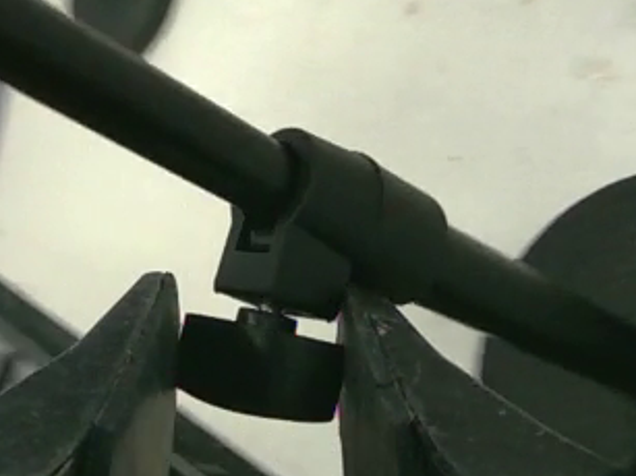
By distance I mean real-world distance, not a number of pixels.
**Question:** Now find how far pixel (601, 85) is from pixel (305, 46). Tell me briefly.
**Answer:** Estimated: 169 mm.

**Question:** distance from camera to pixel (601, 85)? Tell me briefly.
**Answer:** Approximately 359 mm.

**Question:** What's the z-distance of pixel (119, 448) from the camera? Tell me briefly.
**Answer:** About 92 mm.

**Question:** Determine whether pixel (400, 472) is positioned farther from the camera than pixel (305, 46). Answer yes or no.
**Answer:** no

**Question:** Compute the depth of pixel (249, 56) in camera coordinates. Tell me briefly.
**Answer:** Around 500 mm.

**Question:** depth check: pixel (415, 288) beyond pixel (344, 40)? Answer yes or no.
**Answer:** no

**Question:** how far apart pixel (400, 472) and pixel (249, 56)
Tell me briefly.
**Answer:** approx 437 mm

